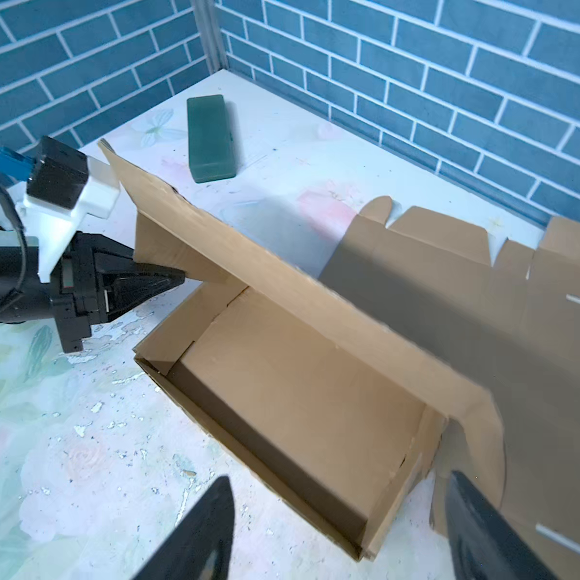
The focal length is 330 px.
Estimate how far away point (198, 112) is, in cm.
59.2
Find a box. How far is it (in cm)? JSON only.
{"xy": [327, 375], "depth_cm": 38.1}
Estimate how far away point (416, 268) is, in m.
0.460
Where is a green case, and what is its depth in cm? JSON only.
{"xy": [211, 158], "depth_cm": 53.0}
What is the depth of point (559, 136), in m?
0.442
